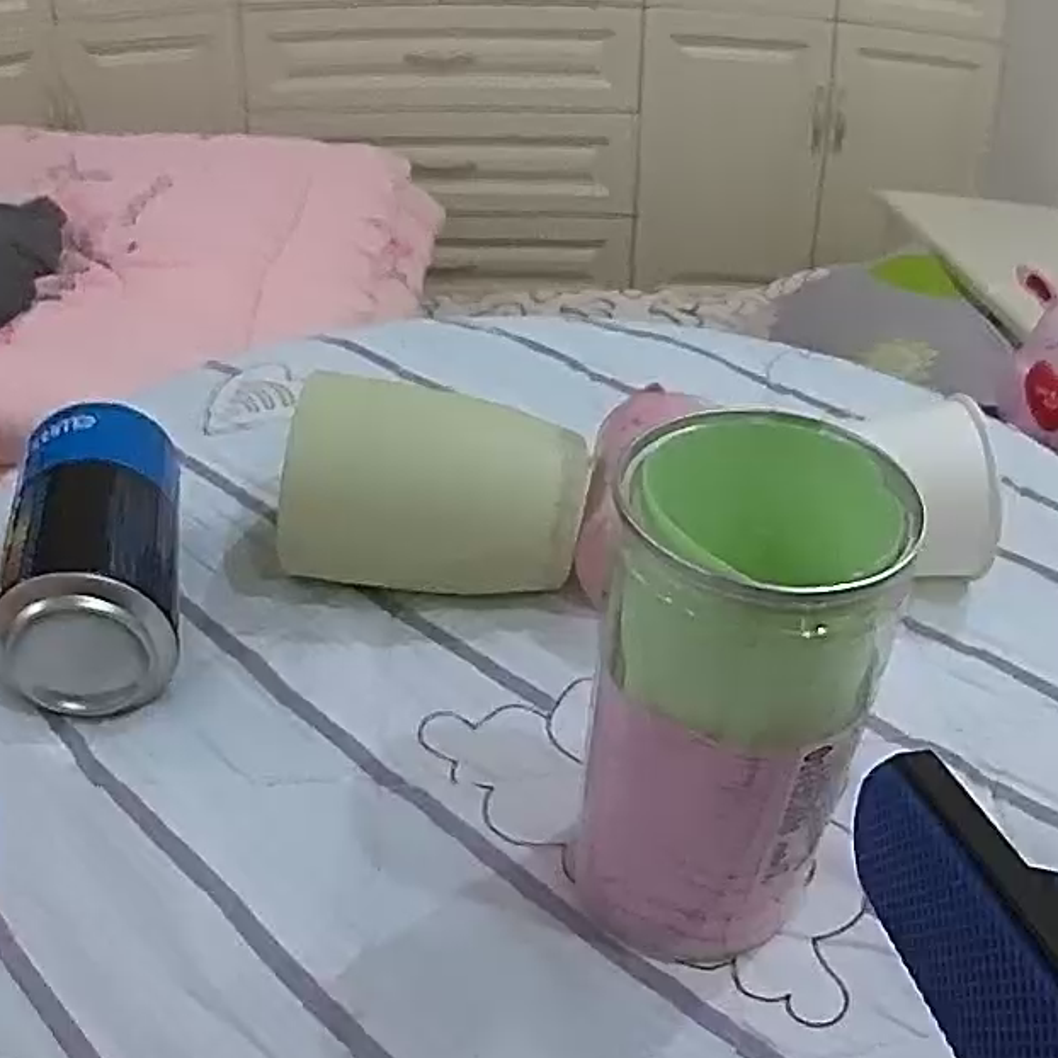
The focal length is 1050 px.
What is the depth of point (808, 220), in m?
2.062
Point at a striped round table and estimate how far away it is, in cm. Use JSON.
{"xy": [269, 1041], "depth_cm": 23.0}
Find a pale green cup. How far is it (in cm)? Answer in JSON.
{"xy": [422, 483], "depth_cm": 36.3}
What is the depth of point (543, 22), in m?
1.911
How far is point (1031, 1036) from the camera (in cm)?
6.6
